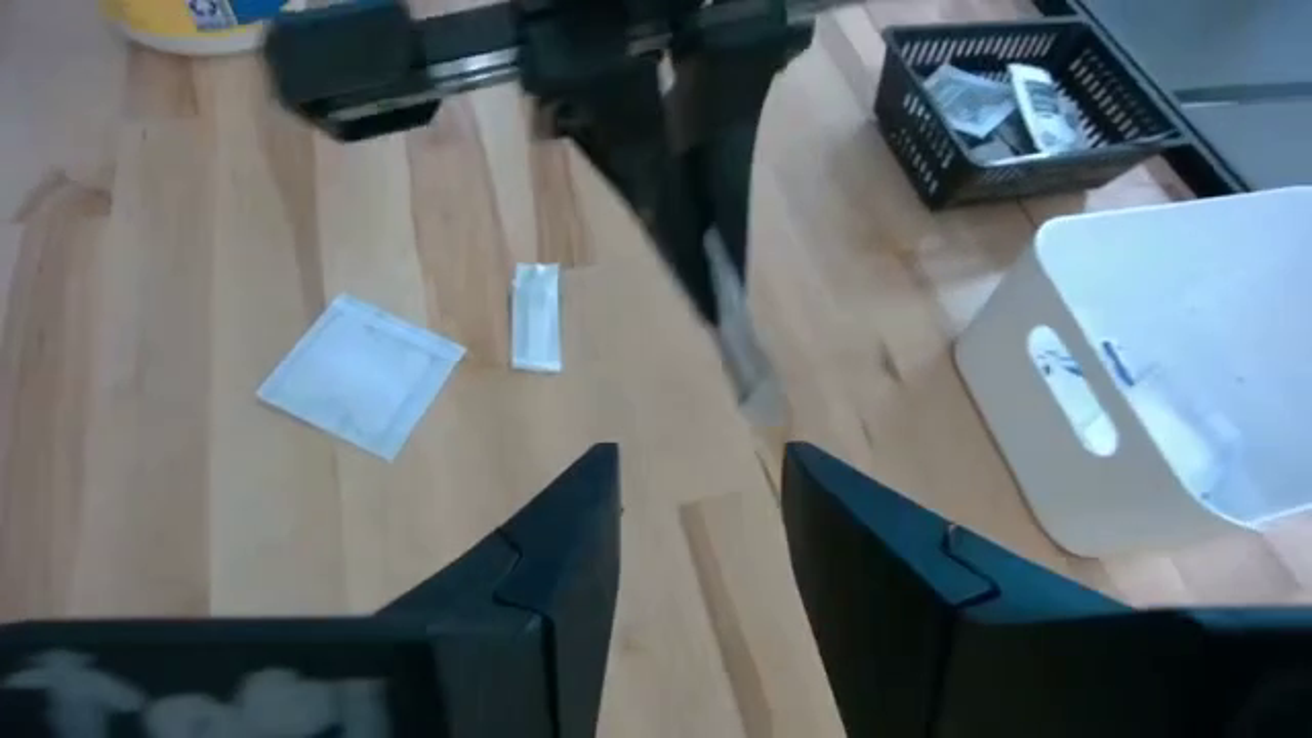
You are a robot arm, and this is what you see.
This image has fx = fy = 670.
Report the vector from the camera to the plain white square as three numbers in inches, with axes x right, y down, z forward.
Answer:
-5.0, 0.2, 11.3
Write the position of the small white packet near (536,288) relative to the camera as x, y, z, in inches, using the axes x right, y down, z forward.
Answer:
-2.2, -1.5, 12.8
